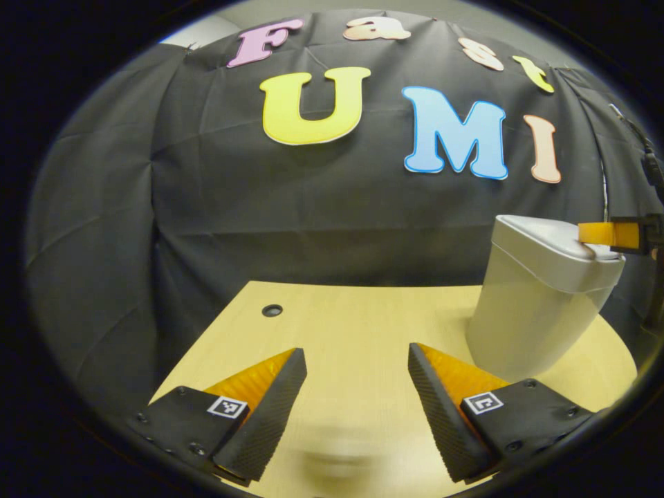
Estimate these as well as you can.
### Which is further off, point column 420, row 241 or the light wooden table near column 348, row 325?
Point column 420, row 241.

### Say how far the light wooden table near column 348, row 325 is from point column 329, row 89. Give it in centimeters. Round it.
76 centimeters.

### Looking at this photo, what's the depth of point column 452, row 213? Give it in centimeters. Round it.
60 centimeters.

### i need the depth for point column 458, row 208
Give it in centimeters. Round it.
59 centimeters.

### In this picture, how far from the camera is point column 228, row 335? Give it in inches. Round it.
18 inches.

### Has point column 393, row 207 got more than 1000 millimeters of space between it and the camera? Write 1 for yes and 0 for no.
0

